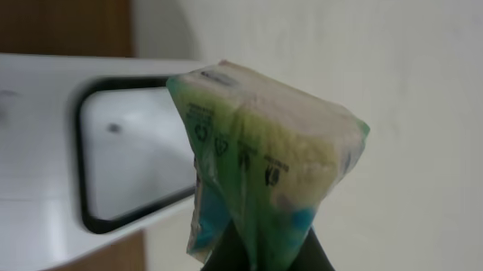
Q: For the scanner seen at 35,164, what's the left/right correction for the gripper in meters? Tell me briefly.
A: Approximately 0.087 m left.
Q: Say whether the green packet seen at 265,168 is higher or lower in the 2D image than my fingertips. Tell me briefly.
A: The green packet seen at 265,168 is higher in the 2D image.
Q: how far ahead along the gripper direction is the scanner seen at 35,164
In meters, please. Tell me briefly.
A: Still 0.019 m.
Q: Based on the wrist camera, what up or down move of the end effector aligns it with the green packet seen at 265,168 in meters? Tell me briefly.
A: 0.031 m up relative to the gripper axis.
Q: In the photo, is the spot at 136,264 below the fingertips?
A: Yes.
